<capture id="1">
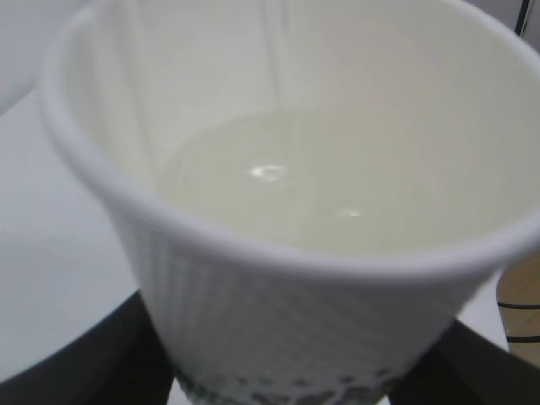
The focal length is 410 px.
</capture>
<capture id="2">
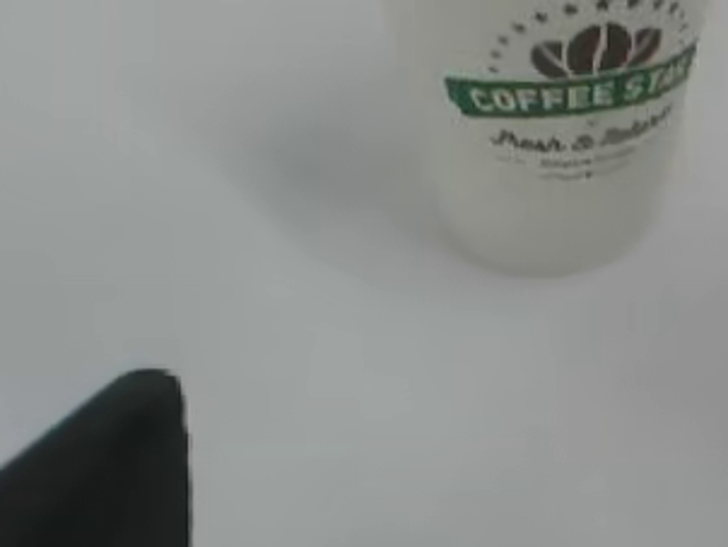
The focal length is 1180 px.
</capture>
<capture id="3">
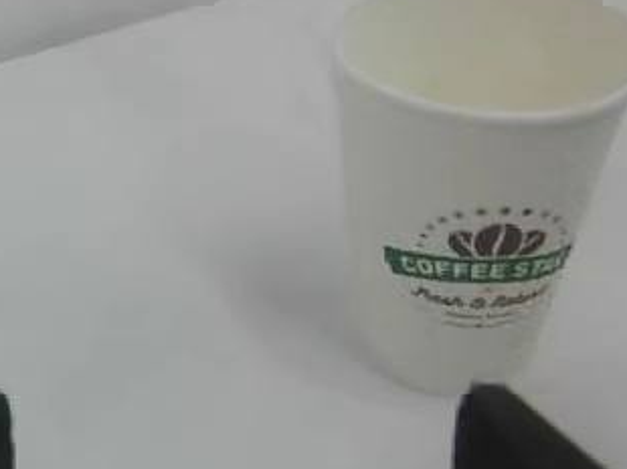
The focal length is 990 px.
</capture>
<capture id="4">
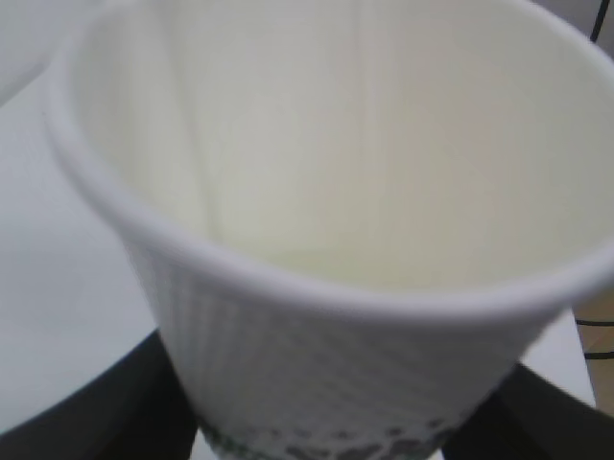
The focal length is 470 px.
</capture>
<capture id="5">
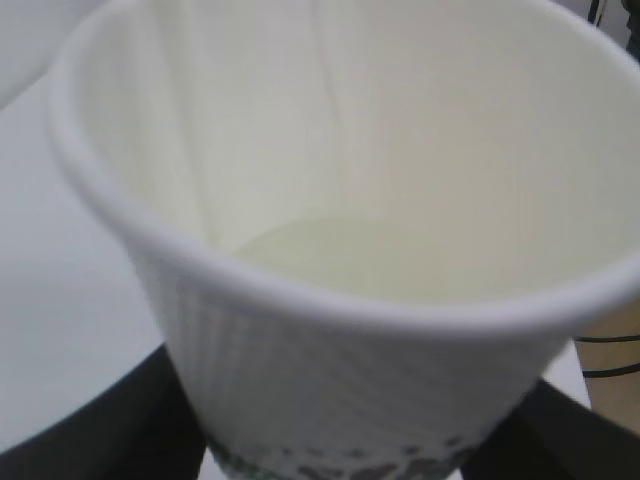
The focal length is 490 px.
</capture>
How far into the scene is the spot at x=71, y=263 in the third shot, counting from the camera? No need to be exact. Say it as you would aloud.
thirty-seven centimetres
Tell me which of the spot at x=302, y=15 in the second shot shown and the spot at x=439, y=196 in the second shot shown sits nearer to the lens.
the spot at x=439, y=196 in the second shot shown
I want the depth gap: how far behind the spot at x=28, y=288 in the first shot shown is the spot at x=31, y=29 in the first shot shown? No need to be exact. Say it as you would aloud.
twenty-five centimetres
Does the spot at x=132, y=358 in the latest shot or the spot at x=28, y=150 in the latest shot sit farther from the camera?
the spot at x=28, y=150 in the latest shot
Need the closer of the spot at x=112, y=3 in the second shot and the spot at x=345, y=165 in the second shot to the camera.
the spot at x=345, y=165 in the second shot
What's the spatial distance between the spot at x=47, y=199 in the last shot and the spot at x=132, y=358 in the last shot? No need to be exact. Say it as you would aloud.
twenty-one centimetres
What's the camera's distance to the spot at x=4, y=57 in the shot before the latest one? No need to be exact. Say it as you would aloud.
fifty-six centimetres
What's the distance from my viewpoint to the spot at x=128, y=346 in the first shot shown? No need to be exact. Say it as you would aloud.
eight centimetres
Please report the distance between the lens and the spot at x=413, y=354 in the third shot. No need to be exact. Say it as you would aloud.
thirty-two centimetres
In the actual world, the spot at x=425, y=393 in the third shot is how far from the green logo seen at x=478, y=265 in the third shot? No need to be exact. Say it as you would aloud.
six centimetres
